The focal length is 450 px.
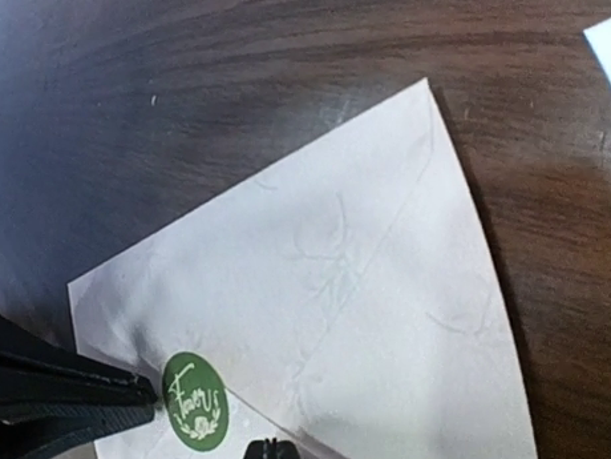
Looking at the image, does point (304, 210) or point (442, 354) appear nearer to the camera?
point (442, 354)

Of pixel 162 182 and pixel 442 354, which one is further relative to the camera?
pixel 162 182

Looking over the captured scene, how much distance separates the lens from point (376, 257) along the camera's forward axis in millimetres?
90

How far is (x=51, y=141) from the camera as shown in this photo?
195mm

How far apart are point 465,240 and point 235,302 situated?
0.06 meters

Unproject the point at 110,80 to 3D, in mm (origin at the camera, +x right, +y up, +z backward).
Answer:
(-76, 59, -160)

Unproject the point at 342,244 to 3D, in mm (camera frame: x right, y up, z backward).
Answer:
(8, -3, -95)

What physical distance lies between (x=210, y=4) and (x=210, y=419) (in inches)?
4.87

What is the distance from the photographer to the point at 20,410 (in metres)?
0.10

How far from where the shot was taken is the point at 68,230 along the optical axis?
0.574 ft

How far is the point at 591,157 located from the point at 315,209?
0.06m

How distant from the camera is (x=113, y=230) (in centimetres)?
15.1

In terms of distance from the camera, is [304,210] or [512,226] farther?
[304,210]

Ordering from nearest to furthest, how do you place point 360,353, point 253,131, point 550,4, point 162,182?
point 550,4
point 360,353
point 253,131
point 162,182

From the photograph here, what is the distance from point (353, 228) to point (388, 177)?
0.01m

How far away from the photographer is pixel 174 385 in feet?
0.41

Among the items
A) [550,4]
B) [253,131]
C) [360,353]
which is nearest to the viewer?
[550,4]

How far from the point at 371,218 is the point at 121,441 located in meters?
0.12

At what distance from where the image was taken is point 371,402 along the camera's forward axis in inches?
3.48

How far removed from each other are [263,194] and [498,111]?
0.190 ft

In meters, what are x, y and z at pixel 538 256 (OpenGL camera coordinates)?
(0.041, -0.005, -0.072)

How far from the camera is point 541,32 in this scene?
0.234ft

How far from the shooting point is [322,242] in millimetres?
98
